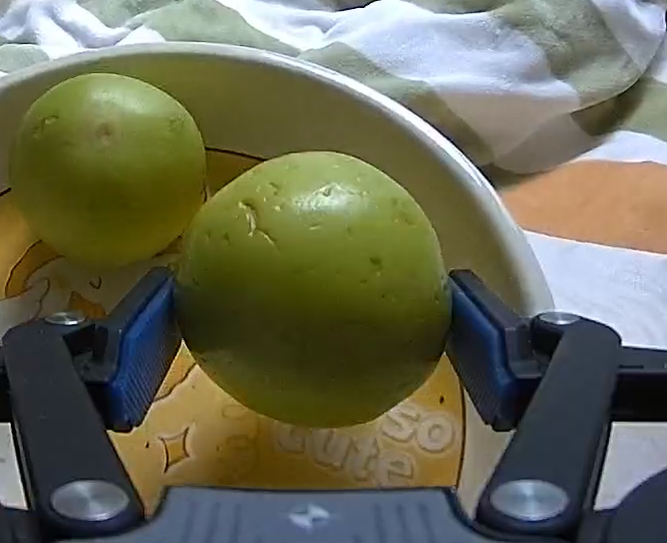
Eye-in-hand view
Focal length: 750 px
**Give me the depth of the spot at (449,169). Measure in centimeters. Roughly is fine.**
About 18 centimeters.

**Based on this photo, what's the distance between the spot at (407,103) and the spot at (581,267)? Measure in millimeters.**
That's roughly 197 millimeters.

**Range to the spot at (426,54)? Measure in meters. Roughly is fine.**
Looks like 0.40 meters.

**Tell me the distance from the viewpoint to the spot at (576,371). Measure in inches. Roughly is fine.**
The depth is 3 inches.

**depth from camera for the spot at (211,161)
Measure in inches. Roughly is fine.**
It's 8 inches away.

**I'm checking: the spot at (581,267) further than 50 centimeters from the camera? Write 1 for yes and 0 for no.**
0

